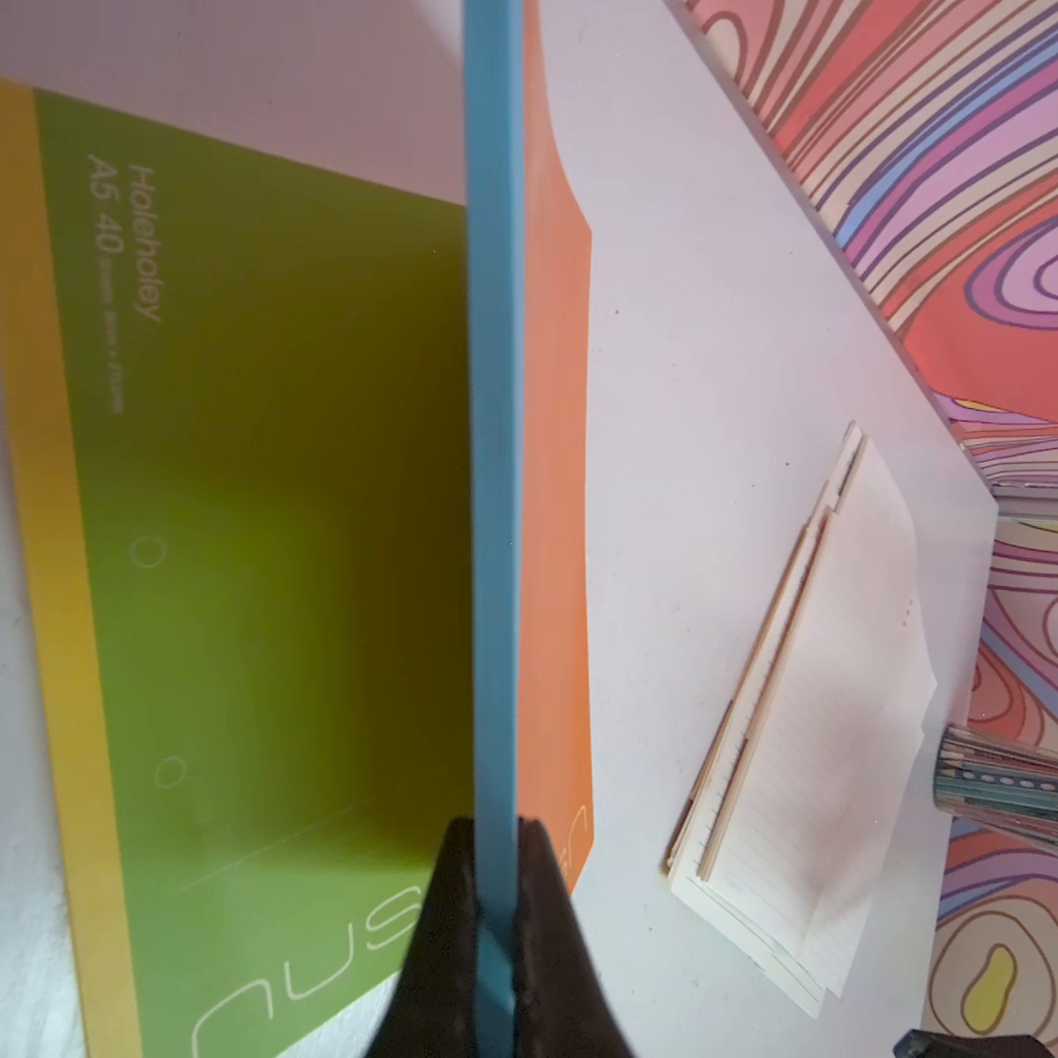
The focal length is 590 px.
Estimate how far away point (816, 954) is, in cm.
41.3
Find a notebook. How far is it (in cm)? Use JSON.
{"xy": [776, 853], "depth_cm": 34.2}
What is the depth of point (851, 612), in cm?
37.1
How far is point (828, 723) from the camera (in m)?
0.36
